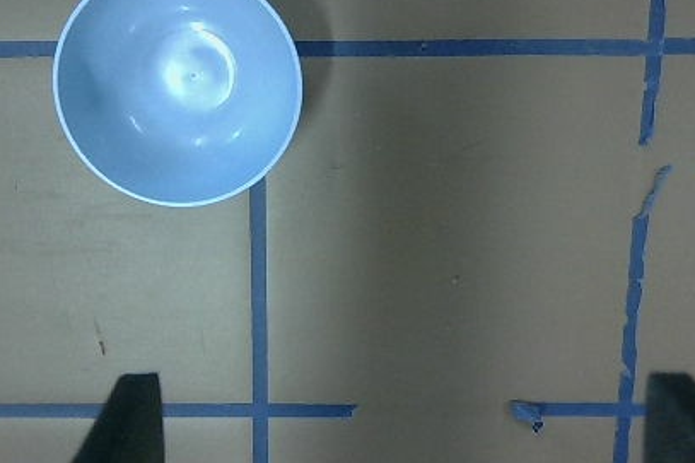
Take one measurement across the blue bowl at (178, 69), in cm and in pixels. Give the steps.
True size ≈ 13.5 cm
Edge pixels: (53, 83), (301, 83)
Size in the image = 301 - 53 = 248 px
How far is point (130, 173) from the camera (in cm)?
45.6
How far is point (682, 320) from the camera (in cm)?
51.3
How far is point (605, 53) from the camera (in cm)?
48.0
